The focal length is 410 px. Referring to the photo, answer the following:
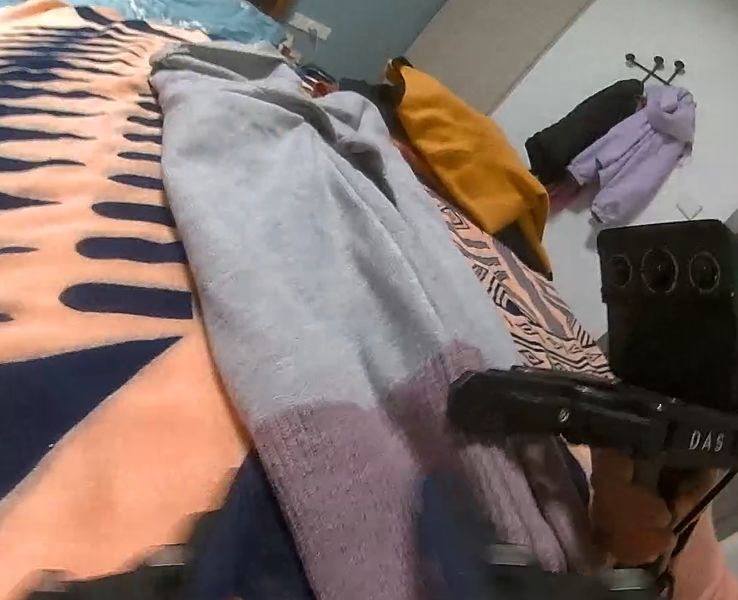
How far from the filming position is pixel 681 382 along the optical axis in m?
0.149

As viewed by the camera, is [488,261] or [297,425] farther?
[488,261]

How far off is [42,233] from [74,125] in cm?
11.4

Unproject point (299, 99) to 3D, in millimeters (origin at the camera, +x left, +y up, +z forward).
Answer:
(44, 140, 256)

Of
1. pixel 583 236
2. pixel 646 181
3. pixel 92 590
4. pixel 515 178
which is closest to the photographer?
pixel 92 590

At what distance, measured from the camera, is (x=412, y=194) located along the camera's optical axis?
1.075ft

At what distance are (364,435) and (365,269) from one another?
8.8cm

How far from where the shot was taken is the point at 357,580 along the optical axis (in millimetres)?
103

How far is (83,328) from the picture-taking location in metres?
0.118

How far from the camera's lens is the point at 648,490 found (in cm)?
14.6

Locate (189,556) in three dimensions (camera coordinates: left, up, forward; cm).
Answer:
(3.7, -5.1, 6.6)

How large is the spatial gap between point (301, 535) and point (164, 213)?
15.9 centimetres

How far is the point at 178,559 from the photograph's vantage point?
64 mm

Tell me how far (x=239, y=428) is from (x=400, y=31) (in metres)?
2.737

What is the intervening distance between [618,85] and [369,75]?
5.120 ft

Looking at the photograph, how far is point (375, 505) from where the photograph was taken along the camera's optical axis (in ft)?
0.393

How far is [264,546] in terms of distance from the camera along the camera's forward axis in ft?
0.341

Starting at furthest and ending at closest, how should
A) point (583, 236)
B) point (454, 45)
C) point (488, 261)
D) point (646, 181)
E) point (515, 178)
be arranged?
point (454, 45), point (583, 236), point (646, 181), point (515, 178), point (488, 261)

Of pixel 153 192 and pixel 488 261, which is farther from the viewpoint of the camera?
pixel 488 261

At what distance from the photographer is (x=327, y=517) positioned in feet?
0.367

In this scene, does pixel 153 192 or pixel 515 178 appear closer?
pixel 153 192

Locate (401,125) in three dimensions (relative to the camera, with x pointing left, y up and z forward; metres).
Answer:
(-0.045, 0.234, 0.515)

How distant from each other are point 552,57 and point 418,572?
216.5 cm
